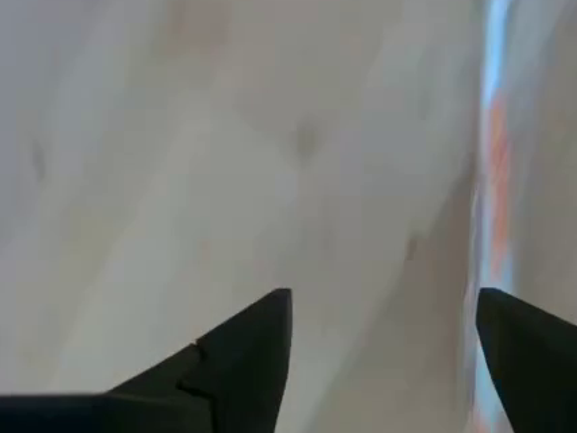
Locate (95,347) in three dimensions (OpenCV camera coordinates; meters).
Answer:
(-0.068, 0.047, 0.164)

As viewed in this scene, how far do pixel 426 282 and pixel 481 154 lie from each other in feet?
0.152

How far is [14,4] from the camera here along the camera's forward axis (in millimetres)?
165

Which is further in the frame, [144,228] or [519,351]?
[144,228]

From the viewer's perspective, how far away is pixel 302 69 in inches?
5.80

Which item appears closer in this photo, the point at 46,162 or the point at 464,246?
the point at 464,246

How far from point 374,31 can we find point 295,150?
47 mm

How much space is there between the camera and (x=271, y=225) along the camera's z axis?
151mm

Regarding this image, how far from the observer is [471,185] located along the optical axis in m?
0.139

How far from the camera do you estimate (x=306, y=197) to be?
5.85 inches

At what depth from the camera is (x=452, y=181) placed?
0.140 meters

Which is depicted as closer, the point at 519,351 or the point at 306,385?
the point at 519,351

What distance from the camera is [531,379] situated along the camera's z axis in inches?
2.97

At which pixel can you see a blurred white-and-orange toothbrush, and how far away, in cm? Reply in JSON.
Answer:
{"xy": [492, 224], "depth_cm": 13.8}

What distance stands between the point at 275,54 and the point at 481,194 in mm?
83

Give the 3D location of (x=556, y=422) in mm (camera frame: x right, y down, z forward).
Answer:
(45, 35, 68)

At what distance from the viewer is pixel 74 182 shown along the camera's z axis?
0.163 metres

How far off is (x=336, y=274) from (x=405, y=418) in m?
0.056
